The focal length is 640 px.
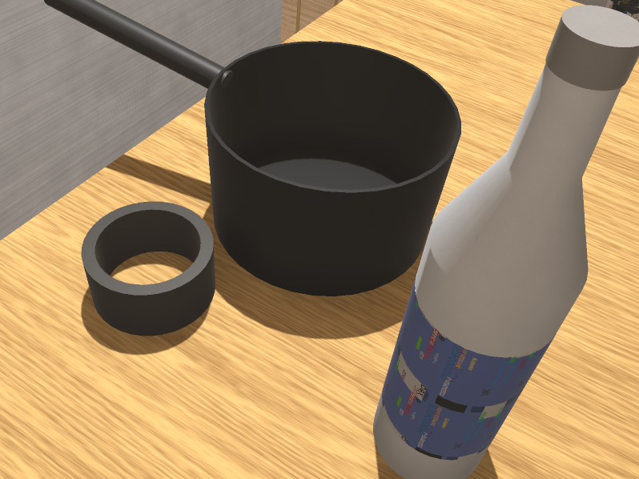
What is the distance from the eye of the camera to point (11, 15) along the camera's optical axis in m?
0.739

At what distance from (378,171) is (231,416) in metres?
0.290

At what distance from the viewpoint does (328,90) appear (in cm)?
60.2

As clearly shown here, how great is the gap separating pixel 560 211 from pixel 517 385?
113mm

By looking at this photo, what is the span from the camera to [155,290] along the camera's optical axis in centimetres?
44.7

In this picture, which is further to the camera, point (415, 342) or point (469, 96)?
point (469, 96)

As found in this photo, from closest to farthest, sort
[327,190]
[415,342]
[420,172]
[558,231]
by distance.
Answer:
1. [558,231]
2. [415,342]
3. [327,190]
4. [420,172]

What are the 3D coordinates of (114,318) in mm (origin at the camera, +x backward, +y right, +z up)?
(-469, -149, -57)

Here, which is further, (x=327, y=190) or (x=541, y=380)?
(x=541, y=380)

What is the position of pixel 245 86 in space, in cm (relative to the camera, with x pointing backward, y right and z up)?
(-56.0, -6.5, 13.3)

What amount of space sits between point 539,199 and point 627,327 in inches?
12.49

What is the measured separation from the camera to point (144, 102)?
1011mm

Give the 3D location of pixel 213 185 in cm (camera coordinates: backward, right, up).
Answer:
(-51.4, -8.5, 4.3)

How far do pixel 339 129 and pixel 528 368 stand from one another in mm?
363

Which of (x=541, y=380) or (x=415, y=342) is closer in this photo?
(x=415, y=342)

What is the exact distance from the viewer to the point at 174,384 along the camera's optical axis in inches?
17.76

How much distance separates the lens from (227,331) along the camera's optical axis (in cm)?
48.6

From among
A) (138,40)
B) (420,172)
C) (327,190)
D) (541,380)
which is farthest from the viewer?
(420,172)

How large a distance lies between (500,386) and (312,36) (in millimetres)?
588

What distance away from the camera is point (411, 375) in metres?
0.354

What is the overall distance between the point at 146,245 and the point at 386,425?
9.76 inches

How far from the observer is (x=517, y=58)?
2.658 feet

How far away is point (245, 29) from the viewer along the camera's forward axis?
116.5cm
